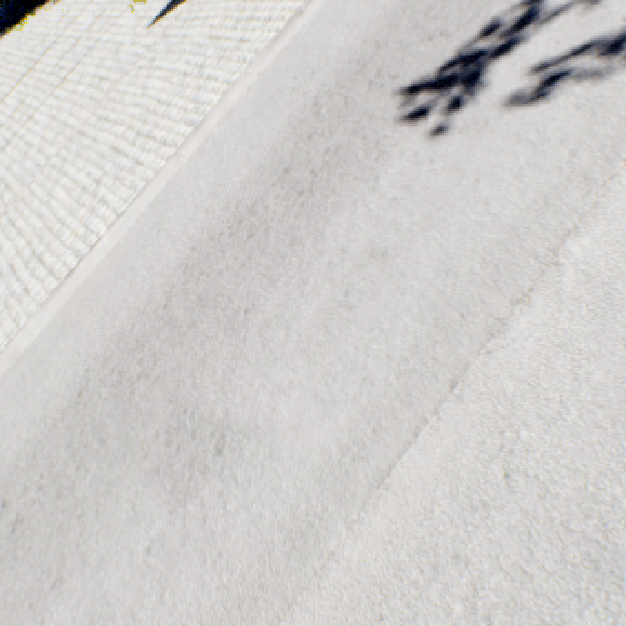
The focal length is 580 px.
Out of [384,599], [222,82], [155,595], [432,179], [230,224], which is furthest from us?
[222,82]

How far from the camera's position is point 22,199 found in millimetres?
8719

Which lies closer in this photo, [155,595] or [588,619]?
[588,619]

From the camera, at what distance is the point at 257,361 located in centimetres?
445

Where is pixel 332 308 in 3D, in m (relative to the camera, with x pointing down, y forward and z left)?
(-0.05, 4.33, -0.12)

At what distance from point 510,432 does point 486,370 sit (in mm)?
389

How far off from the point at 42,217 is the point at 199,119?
2.77m

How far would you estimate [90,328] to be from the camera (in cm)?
584

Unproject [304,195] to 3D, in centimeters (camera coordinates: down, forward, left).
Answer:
(-106, 515, 9)

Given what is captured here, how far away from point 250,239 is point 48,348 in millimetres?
2641

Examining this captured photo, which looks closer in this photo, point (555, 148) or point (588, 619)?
point (588, 619)

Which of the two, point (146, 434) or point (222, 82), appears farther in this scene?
point (222, 82)

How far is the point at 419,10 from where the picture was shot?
5.71 metres

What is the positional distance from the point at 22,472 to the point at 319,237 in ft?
11.3

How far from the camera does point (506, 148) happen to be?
4.27 m

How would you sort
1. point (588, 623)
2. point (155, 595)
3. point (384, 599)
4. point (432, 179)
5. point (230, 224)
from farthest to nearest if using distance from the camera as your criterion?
point (230, 224) → point (432, 179) → point (155, 595) → point (384, 599) → point (588, 623)

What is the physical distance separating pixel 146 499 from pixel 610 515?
2.99 meters

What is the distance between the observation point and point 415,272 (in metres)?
4.12

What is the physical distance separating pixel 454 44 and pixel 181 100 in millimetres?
3798

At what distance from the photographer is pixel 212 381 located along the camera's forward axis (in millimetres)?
4582

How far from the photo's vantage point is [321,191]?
5060 mm

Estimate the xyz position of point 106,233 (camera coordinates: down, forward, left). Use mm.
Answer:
(-953, 6665, 2473)

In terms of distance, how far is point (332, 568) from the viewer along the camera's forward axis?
11.1 feet
